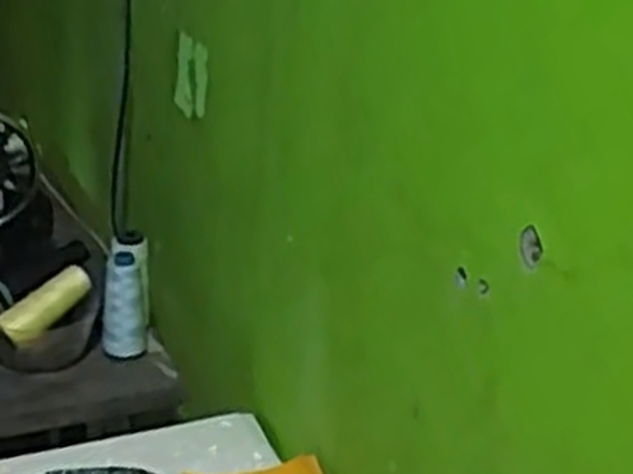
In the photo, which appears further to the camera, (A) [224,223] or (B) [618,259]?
(A) [224,223]

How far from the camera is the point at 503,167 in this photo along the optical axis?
61.0 cm

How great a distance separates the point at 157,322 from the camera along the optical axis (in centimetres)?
114.7

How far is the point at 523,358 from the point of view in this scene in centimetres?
61.7

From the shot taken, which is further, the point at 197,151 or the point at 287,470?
the point at 197,151

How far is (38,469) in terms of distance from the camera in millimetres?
900

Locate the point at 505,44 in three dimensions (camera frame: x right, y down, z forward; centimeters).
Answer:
(10.6, -10.9, 59.5)

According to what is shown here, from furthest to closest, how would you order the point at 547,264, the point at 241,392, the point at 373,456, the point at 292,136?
the point at 241,392
the point at 292,136
the point at 373,456
the point at 547,264

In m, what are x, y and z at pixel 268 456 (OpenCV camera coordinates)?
(-0.044, 0.205, 0.974)

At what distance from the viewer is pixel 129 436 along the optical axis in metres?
0.965

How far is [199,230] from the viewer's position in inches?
43.57

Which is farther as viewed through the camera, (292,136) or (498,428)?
(292,136)

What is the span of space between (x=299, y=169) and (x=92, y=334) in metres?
0.342

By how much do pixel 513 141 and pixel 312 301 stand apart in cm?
32.9

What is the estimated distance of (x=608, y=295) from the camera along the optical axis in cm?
53.1

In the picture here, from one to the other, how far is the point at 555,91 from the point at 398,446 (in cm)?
30.5

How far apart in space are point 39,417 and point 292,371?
0.851ft

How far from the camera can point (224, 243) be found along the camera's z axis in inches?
41.48

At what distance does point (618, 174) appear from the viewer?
1.704 feet

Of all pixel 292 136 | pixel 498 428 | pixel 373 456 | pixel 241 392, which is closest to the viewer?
pixel 498 428

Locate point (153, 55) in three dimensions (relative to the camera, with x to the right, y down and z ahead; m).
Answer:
(-0.175, -0.194, 1.109)

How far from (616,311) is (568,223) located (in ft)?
0.177

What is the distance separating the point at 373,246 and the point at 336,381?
14.3 cm
